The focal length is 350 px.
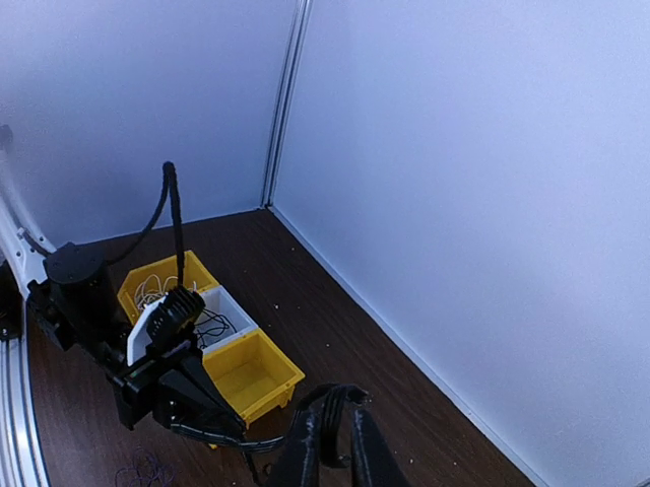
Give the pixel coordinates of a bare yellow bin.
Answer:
(249, 370)

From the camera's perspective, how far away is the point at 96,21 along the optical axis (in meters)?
0.494

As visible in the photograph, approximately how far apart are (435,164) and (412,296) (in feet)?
0.890

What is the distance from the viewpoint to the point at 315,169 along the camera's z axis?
2.852ft

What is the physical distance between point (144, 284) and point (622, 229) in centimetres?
80.8

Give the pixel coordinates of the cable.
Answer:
[335,406]

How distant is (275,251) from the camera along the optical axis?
87.7cm

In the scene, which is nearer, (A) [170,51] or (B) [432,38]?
(B) [432,38]

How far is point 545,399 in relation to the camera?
0.478m

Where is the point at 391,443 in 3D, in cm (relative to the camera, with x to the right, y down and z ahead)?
(10.6, 34.9, 51.6)

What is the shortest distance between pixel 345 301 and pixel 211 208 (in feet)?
1.610

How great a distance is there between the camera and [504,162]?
1.592ft

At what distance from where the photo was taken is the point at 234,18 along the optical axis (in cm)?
67.7

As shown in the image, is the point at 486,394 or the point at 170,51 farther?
the point at 170,51

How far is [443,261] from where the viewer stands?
2.023 ft

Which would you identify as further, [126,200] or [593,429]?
[126,200]

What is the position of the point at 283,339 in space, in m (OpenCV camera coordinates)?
(-0.090, 0.193, 0.655)

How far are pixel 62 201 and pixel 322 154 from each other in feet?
2.194

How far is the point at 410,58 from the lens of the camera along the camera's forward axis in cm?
57.1

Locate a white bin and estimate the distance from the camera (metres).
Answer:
(225, 301), 0.609 metres
